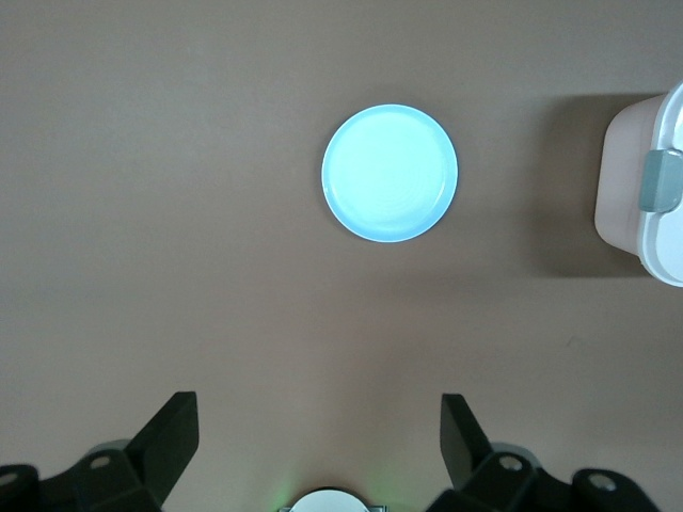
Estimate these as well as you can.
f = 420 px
The depth offset of the brown table at pixel column 161, row 213 relative to the white box at pixel column 640, row 192 is 149 millimeters.
From where the picture was taken, the spot at column 288, row 30 is about 543 millimeters away.
The spot at column 435, row 206 sits 585 millimeters from the camera.
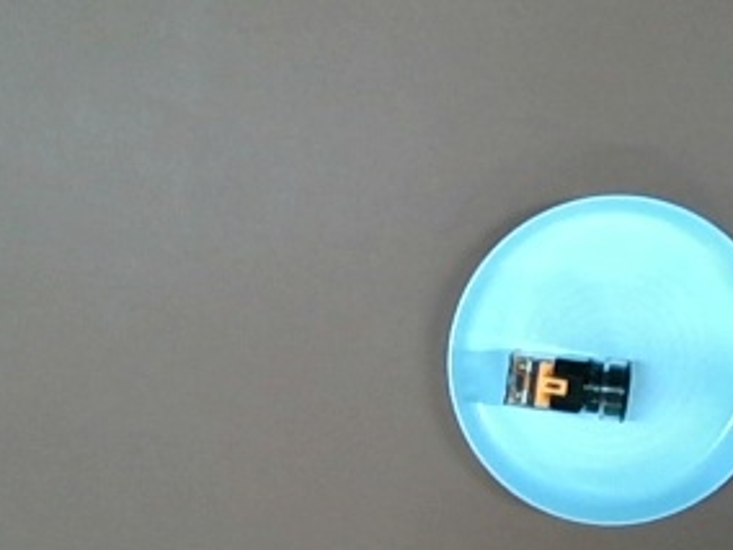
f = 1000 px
From where the picture was taken, the spot at column 416, row 502 is about 583 millimeters away.
The switch at pixel column 569, row 386 sits 531 millimeters from the camera.
